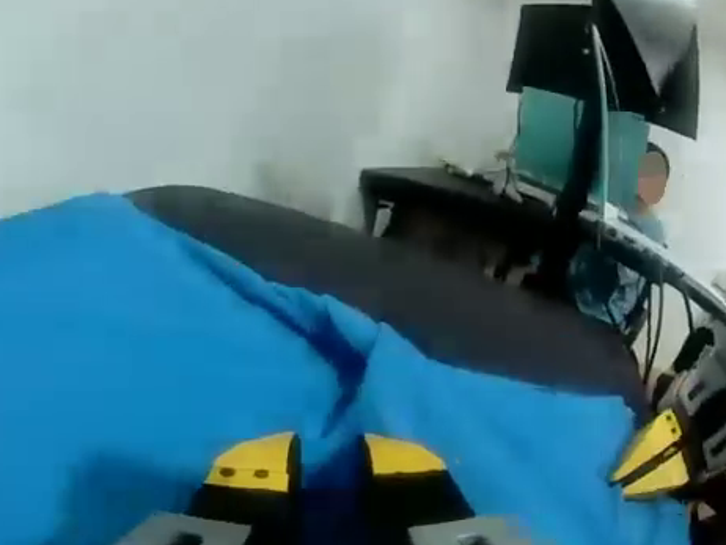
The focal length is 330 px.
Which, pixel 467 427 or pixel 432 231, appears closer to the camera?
pixel 467 427

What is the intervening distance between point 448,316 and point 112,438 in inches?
8.74

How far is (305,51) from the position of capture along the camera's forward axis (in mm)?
631

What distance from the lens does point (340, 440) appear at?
114 millimetres

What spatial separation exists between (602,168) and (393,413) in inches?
14.13

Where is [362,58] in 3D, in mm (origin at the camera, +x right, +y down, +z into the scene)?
(9, -609, 809)

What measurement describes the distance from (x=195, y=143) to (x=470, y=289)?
0.517 metres

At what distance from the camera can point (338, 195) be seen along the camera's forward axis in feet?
3.352

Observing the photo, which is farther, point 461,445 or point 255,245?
point 255,245

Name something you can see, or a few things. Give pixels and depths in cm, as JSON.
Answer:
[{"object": "plain white wall", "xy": [143, 52], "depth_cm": 33.8}, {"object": "dark desk", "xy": [487, 217], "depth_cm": 104.7}]

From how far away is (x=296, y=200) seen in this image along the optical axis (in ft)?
2.787

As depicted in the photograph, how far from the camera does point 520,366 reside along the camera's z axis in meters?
0.195

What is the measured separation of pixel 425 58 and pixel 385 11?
0.360 meters

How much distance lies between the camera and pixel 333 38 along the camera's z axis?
2.241 feet

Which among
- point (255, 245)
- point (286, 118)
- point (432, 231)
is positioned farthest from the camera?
point (432, 231)

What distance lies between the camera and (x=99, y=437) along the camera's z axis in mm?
88

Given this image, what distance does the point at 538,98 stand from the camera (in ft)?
2.279

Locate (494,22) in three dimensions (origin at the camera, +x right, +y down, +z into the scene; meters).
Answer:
(0.903, -1.656, 1.620)
